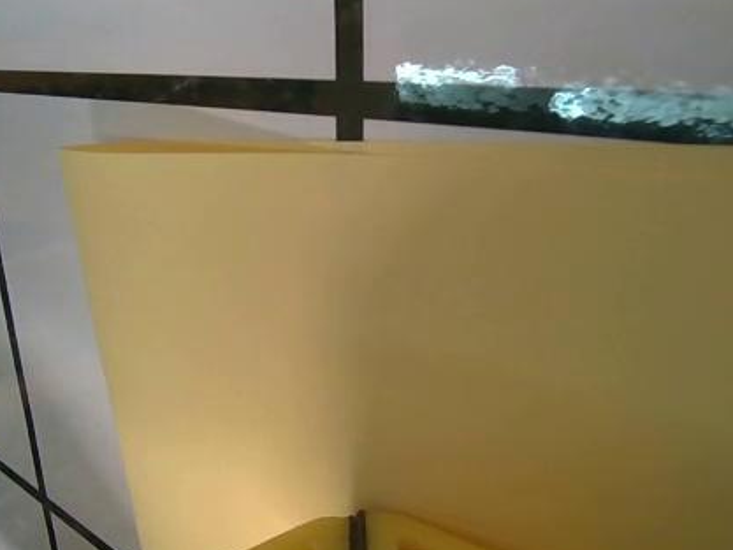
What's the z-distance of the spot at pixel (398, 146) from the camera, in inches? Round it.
3 inches
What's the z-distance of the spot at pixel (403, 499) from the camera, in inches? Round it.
3 inches
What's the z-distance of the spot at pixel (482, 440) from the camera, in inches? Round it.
3 inches
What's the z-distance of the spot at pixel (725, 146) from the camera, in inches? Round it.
2 inches
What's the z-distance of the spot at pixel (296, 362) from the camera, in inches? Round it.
4 inches
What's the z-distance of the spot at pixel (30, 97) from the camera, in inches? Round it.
5 inches
